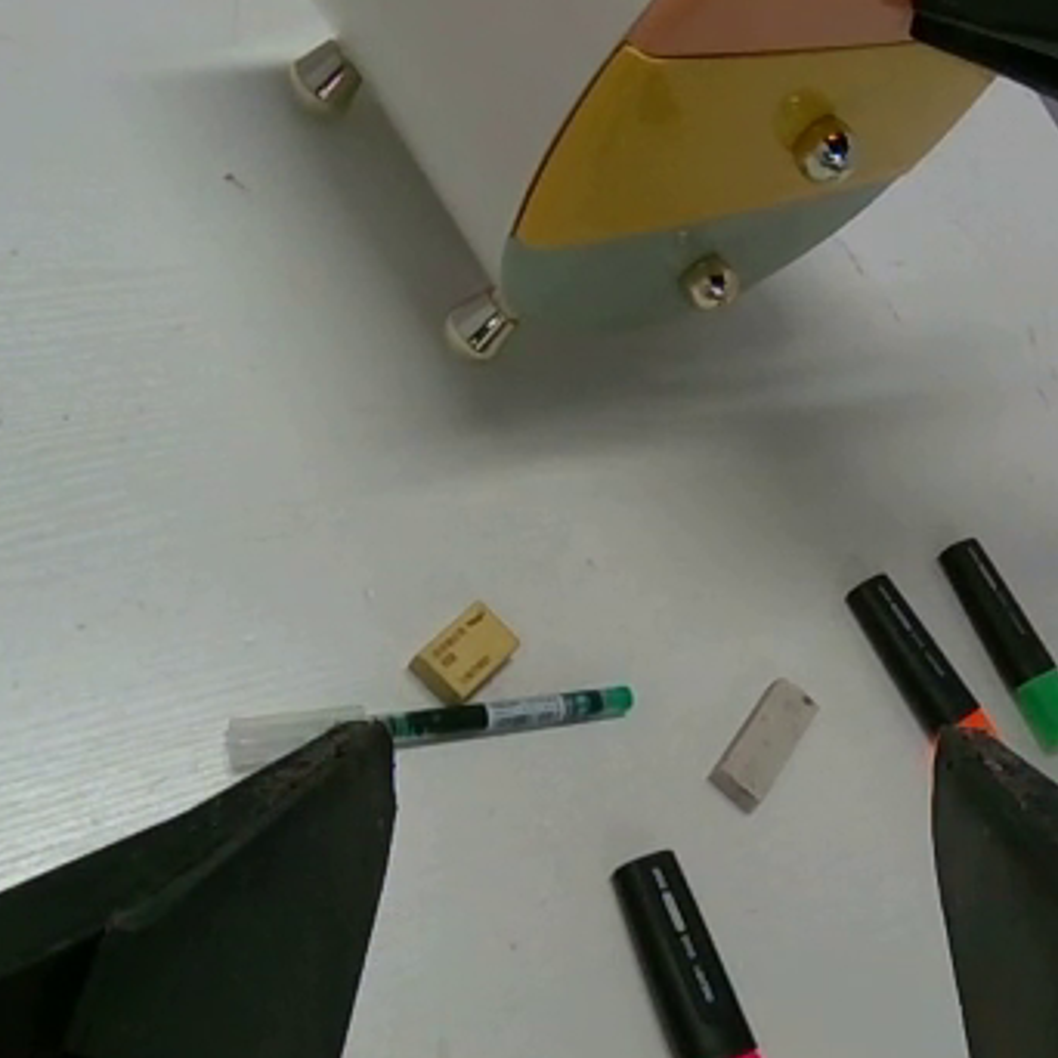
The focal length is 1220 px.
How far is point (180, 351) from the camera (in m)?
0.423
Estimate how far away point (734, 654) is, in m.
0.491
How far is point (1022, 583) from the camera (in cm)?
60.1
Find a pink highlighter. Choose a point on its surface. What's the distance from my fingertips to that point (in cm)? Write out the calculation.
Where the fingertips would meet: pixel (656, 752), depth ≈ 14.9 cm
Pink highlighter: pixel (713, 1044), depth ≈ 39.8 cm
Forward = object depth − fingertip depth = 39.8 − 14.9 = 24.9 cm
Right of the fingertips ≈ 0.9 cm
Down from the fingertips ≈ 12.4 cm
Distance = √(forward² + right² + down²) = √(24.9² + 0.9² + 12.4²) = 27.8 cm
